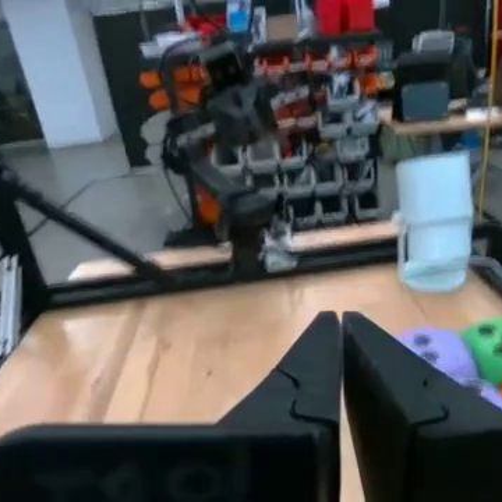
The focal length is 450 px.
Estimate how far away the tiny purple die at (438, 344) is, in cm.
44.4
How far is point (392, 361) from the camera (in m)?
0.077
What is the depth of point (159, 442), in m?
0.035
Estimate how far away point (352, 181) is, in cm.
233.1
